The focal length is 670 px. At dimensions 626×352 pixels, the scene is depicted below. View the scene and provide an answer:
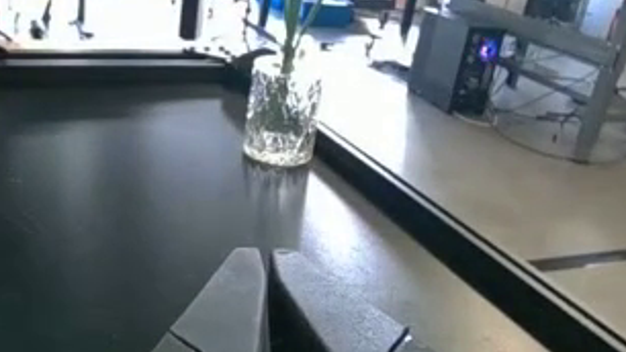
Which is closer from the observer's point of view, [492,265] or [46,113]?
[492,265]

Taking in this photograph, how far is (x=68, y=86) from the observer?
699mm

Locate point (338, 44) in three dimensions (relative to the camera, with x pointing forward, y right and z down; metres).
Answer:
(4.820, 0.166, -0.943)

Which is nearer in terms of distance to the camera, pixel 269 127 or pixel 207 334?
pixel 207 334

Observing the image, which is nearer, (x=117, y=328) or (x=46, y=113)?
(x=117, y=328)

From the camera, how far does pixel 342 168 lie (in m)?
0.594

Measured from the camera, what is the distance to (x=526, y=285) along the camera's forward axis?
43.9cm

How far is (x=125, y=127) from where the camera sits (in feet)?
2.015

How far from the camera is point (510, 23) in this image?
3.539 meters

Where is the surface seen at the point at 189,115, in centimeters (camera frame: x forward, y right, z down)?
(67.3, -12.8, -6.2)

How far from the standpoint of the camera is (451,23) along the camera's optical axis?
3.623 m

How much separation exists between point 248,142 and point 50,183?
0.182 meters

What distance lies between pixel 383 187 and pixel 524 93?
3508 mm

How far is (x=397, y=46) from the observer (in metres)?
4.640

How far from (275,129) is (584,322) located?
28.0cm

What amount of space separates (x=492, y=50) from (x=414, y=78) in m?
0.455

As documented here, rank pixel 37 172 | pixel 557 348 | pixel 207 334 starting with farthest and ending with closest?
pixel 37 172 → pixel 557 348 → pixel 207 334

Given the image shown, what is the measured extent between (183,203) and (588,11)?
11.703 ft

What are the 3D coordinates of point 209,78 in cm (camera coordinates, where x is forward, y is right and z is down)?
(78.1, -12.4, -11.6)

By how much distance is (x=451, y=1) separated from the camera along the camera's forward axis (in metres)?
3.765

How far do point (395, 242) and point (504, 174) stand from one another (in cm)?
260.8

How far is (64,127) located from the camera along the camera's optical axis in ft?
1.935

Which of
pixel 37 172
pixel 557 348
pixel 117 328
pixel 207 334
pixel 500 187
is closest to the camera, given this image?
pixel 207 334
